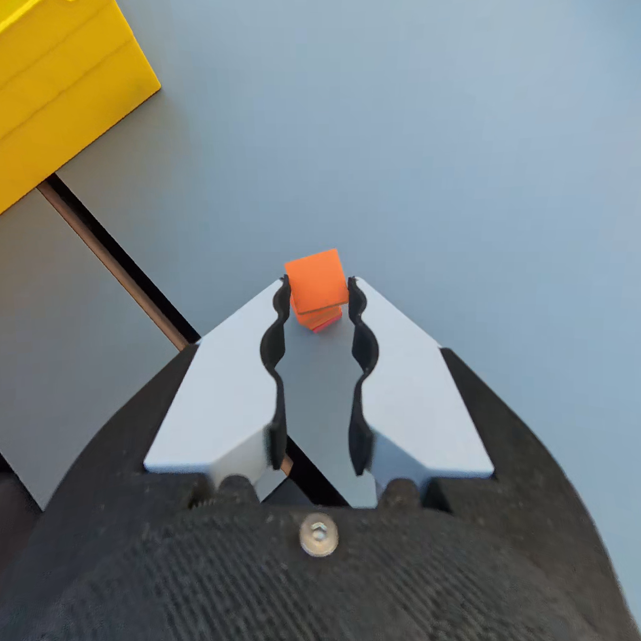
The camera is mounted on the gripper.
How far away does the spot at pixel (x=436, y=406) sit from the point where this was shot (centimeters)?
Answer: Approx. 7.6 cm
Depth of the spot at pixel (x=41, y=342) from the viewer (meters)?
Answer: Approx. 0.272 m
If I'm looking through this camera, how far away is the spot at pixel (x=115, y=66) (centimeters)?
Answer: Approx. 24.4 cm
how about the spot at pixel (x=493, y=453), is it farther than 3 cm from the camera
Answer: Yes
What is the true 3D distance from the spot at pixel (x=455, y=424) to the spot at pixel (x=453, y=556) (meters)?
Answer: Approx. 0.028 m
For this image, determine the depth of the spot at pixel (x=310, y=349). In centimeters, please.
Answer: Approx. 25.9 cm
